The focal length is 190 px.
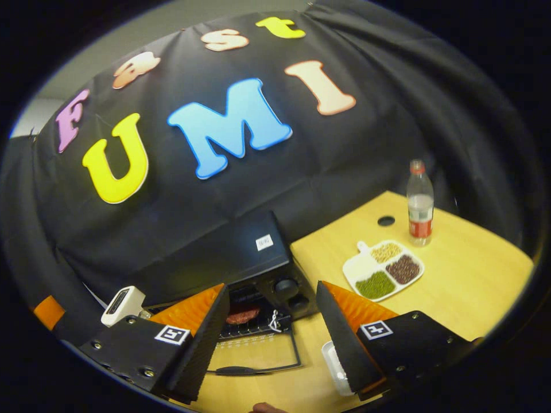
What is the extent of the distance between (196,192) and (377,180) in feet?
2.085

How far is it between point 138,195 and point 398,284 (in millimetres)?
780

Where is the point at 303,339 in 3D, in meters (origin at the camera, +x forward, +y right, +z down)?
(0.260, 0.058, 0.287)

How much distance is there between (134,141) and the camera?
1.492 ft

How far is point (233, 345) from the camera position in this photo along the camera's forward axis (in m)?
0.282

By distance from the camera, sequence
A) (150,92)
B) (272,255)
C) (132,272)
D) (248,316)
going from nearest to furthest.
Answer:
(272,255) → (248,316) → (150,92) → (132,272)

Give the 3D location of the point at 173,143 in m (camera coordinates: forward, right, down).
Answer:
(0.492, -0.325, -0.231)

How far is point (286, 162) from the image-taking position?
55.9cm

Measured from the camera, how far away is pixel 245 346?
27.3 cm

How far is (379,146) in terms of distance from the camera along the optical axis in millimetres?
579

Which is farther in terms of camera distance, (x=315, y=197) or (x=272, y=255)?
(x=315, y=197)

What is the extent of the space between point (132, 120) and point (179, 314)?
70.6 centimetres

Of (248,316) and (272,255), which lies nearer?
(272,255)

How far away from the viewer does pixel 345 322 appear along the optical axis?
7.5 centimetres

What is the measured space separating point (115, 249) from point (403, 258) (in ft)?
3.039

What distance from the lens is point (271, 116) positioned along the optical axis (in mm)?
519

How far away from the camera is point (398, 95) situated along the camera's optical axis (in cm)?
52.7

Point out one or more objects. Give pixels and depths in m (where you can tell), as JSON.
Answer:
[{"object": "water bottle", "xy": [419, 204]}, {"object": "door handle", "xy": [238, 371]}, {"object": "oven", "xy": [238, 252], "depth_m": 0.321}, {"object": "patty", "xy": [241, 315], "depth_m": 0.325}, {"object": "table", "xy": [462, 287]}]
